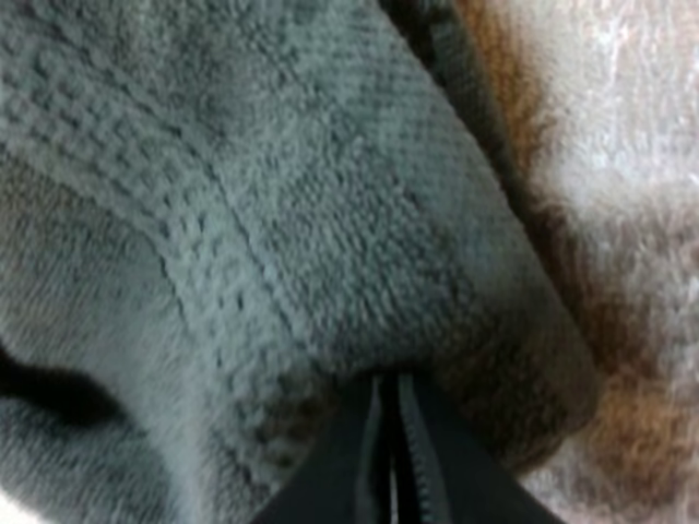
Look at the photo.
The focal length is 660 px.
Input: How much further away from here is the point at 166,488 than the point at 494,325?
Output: 41 millimetres
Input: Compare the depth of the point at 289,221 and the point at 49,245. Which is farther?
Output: the point at 49,245
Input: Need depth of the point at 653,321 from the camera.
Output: 132 millimetres
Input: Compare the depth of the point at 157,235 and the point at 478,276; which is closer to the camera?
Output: the point at 478,276
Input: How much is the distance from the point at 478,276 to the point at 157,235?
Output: 72 millimetres
